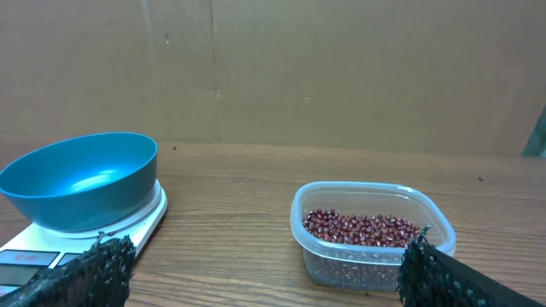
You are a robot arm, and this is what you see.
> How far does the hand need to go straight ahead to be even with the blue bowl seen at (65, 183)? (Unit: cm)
About 25.5 centimetres.
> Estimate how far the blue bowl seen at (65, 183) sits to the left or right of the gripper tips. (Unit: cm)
Left 28.7 centimetres.
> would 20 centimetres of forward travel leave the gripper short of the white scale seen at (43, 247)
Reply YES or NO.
NO.
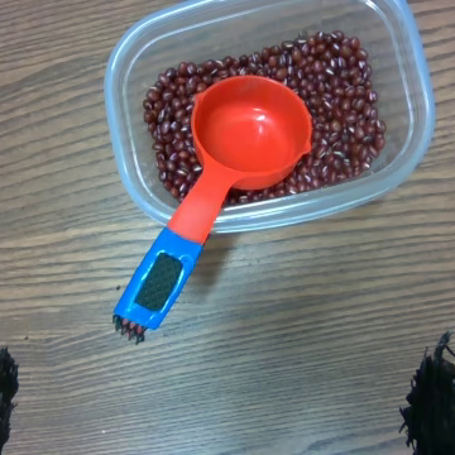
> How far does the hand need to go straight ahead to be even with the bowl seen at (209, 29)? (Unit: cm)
About 17.3 centimetres.
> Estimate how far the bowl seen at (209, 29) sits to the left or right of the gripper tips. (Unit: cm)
Left 0.6 centimetres.
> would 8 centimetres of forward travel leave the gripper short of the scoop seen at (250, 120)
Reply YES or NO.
YES.
